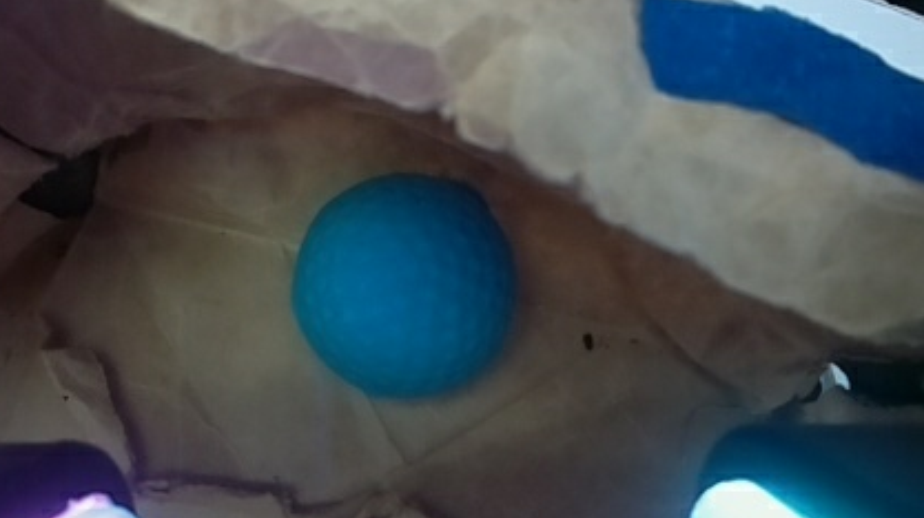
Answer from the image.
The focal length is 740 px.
Of the pair the blue tape strip and the blue ball, the one farther out is the blue ball.
Measured across, the blue ball comes to 1.5 inches.
